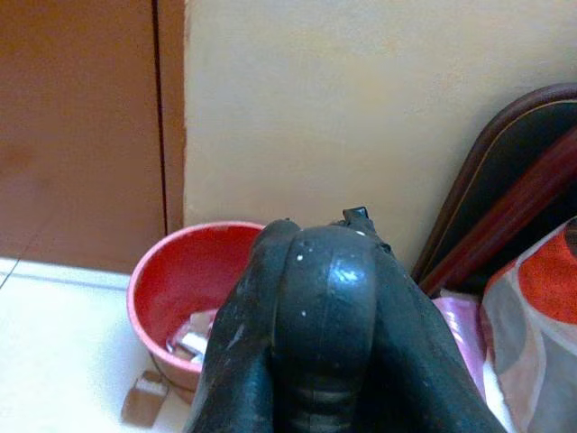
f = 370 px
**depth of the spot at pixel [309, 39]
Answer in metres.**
Roughly 0.430 m.

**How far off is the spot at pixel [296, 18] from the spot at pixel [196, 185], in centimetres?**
Roughly 31.6 cm.

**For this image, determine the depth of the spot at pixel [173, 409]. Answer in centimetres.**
The spot at pixel [173, 409] sits about 68.2 cm away.

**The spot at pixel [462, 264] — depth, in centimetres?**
Estimated at 56.5 cm.

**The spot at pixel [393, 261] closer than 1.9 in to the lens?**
no

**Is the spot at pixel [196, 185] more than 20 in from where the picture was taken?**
yes

